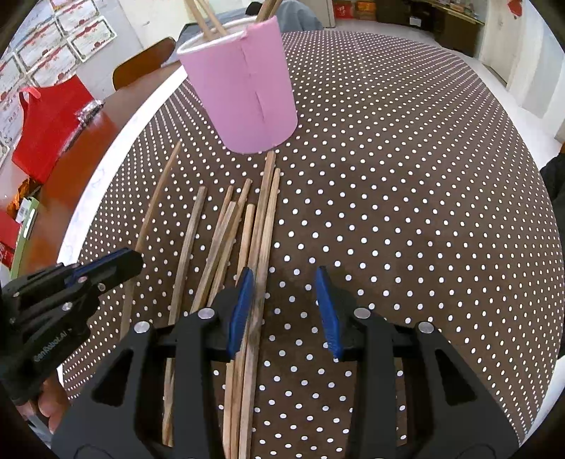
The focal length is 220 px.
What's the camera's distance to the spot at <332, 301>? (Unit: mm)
85 mm from the camera.
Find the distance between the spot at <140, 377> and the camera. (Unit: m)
The camera is 0.044 m from the spot at <140, 377>.
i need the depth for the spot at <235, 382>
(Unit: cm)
11.1 cm from the camera.
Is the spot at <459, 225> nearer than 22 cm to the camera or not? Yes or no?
Yes
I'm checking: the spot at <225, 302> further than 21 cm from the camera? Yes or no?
No
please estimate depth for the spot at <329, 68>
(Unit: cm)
The camera is 25.7 cm from the spot at <329, 68>.
